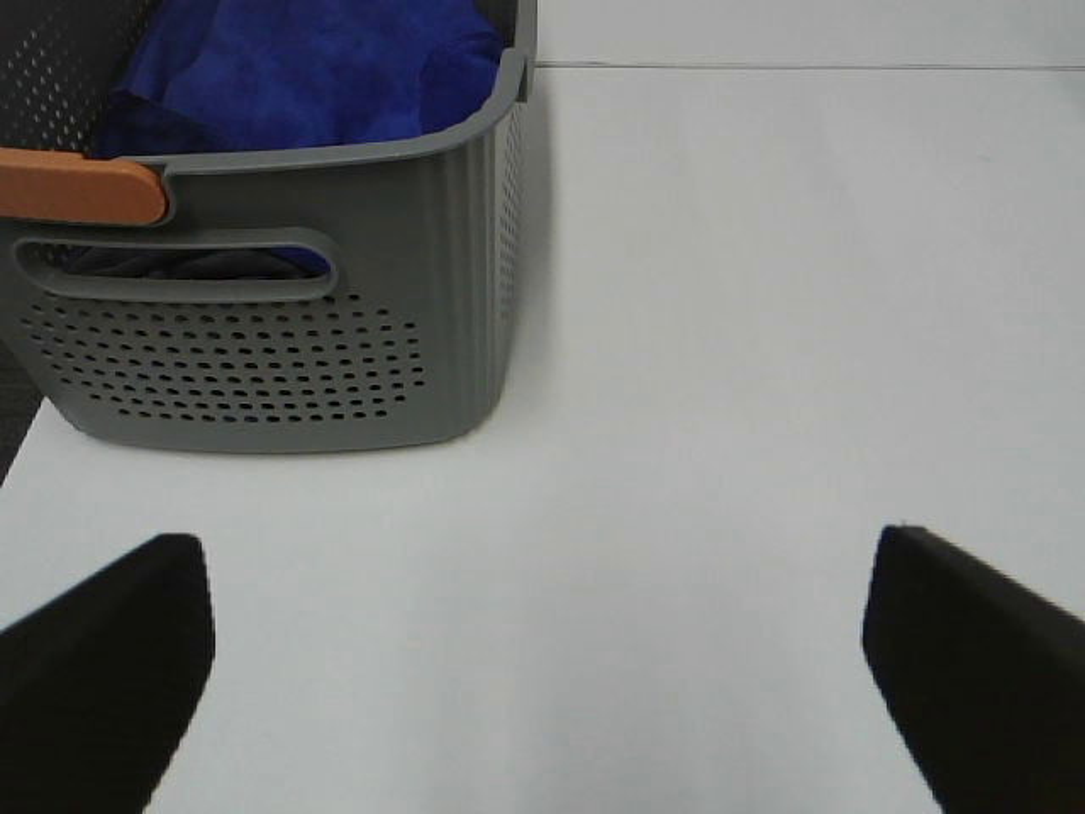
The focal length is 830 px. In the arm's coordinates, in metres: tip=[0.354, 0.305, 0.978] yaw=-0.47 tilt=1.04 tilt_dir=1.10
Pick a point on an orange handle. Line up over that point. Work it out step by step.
Orange handle: at (77, 185)
Going straight down, the gripper lands: below the image
Error right in the image ≈ -0.152 m
Error up in the image ≈ 0.173 m
Image right, in the arm's axes = (cos(yaw), sin(yaw)) = (cos(-0.47), sin(-0.47)) = (0.892, -0.453)
Image up, in the arm's axes = (-sin(yaw), cos(yaw)) = (0.453, 0.892)
Move = error right × image right + error up × image up = -0.152 × (0.892, -0.453) + 0.173 × (0.453, 0.892) = (-0.057, 0.223) m
Goal = tip + move = (0.354, 0.305) + (-0.057, 0.223) = (0.297, 0.528) m
Length of the move = √((-0.057)² + 0.223²) = 0.230 m
Already lined up (within 0.02 m)? 0.230 ≥ 0.02, so no
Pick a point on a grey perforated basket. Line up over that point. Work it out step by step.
Grey perforated basket: at (273, 356)
Going straight down, the gripper lands: below the image
Error right in the image ≈ -0.110 m
Error up in the image ≈ 0.179 m
Image right, in the arm's axes = (cos(yaw), sin(yaw)) = (cos(-0.47), sin(-0.47)) = (0.892, -0.453)
Image up, in the arm's axes = (-sin(yaw), cos(yaw)) = (0.453, 0.892)
Move = error right × image right + error up × image up = -0.110 × (0.892, -0.453) + 0.179 × (0.453, 0.892) = (-0.017, 0.209) m
Goal = tip + move = (0.354, 0.305) + (-0.017, 0.209) = (0.337, 0.514) m
Length of the move = √((-0.017)² + 0.209²) = 0.210 m
Already lined up (within 0.02 m)? 0.210 ≥ 0.02, so no
